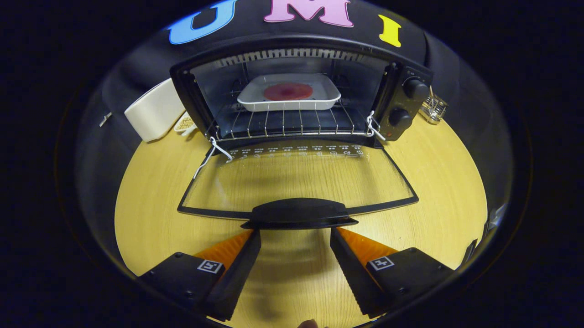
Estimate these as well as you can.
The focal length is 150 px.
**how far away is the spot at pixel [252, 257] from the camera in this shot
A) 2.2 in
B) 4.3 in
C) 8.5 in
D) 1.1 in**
B

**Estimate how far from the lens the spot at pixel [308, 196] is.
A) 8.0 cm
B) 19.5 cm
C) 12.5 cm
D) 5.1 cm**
B

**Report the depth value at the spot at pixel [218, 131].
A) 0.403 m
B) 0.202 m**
B

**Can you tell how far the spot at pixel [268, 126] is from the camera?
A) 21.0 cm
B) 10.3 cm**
A

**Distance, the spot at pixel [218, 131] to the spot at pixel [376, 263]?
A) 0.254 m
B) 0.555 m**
A

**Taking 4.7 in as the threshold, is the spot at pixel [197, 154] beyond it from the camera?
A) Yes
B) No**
A

